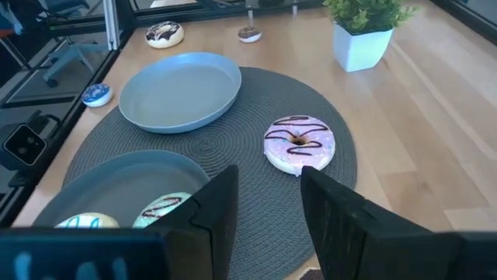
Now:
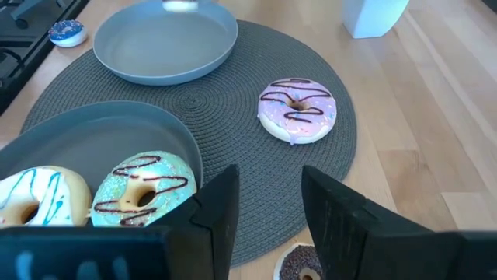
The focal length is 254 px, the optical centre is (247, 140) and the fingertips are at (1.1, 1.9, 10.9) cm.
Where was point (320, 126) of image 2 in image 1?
[320, 157]
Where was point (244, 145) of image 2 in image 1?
[254, 181]
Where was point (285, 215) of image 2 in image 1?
[296, 242]
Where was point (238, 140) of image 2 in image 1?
[249, 176]
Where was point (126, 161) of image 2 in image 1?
[152, 203]
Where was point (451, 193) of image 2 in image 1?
[453, 210]
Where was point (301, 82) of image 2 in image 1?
[300, 118]
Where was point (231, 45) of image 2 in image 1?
[236, 90]
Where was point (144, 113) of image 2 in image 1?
[164, 160]
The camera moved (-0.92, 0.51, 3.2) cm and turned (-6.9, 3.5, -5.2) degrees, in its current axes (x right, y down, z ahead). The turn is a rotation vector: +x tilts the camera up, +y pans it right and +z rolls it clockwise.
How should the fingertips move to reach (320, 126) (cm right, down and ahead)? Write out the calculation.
In image 1: (320, 157)
Lens distortion: small
Corrected for the turn = (320, 157) rotated by (6.9, -3.5, 5.2) degrees = (303, 132)
Shift in x = 303 - 320 = -17 px
Pixels from centre = 303 - 247 = 56 px
Depth = (focal length · move right - pixels from centre · move ahead) / shift = (254 · (-0.92) - 56 · 3.2) / (-17) = (-233.68 - 179.2) / (-17) = -412.88 / (-17) = 24.3 cm
Right of the camera = (x - centre x) · depth / focal length = (320 - 247) · 24.3 / 254 = 7.0 cm
Down from the camera = (y - centre y) · depth / focal length = (126 - 140) · 24.3 / 254 = -1.3 cm
From the fingertips = (right, down, depth) - fingertips = (7.0, -1.3, 24.3) - (1.1, 1.9, 10.9) = (5.9, -3.2, 13.4) cm
Is that point where the fingertips would close? no
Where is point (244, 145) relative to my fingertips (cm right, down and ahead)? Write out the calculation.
In image 1: (254, 181)
Lens distortion: small
Corrected for the turn = (254, 181) rotated by (6.9, -3.5, 5.2) degrees = (236, 150)
Shift in x = 236 - 244 = -8 px, too small to triangulate
Depth by eye ≈ 26.0 cm
Right of the camera = (x - centre x) · depth / focal length = (244 - 247) · 26.0 / 254 = -0.3 cm
Down from the camera = (y - centre y) · depth / focal length = (145 - 140) · 26.0 / 254 = 0.5 cm
From the fingertips = (right, down, depth) - fingertips = (-0.3, 0.5, 26.0) - (1.1, 1.9, 10.9) = (-1.4, -1.4, 15.1) cm
Is that point where the fingertips would close? no
